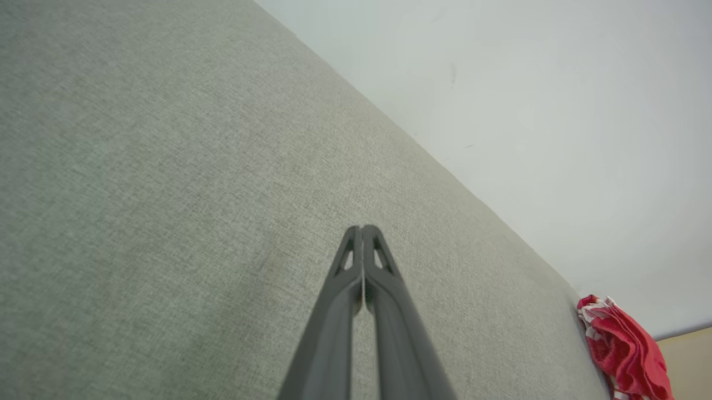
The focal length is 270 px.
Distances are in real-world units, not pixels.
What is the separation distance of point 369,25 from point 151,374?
0.62 meters

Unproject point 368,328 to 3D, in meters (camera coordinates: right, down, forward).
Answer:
(0.009, 0.081, 0.163)

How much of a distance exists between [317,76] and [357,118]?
0.07 meters

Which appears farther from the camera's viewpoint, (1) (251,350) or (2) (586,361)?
(2) (586,361)

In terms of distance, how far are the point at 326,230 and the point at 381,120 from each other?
0.22 metres

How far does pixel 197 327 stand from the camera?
0.11 metres

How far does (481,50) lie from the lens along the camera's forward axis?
541mm

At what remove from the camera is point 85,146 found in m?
0.12

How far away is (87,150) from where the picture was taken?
0.396ft

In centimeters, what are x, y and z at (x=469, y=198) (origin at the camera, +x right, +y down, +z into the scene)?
(17.0, 0.7, 40.2)

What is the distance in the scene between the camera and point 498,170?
0.70 m

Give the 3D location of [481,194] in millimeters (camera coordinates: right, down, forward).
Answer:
(356, 3, 759)

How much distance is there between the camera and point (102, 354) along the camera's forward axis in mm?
92

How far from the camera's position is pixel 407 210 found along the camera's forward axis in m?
0.25

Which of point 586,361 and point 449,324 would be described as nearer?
point 449,324

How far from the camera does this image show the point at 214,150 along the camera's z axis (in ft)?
0.53

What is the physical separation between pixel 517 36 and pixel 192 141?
61.4 centimetres

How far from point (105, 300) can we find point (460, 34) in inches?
25.08

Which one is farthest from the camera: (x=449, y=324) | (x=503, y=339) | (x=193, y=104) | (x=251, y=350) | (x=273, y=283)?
(x=503, y=339)

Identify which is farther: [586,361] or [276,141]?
[586,361]

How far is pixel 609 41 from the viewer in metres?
0.49

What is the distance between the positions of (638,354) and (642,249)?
659 mm

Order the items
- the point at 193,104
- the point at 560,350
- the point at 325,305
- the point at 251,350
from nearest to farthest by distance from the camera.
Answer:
the point at 325,305
the point at 251,350
the point at 193,104
the point at 560,350
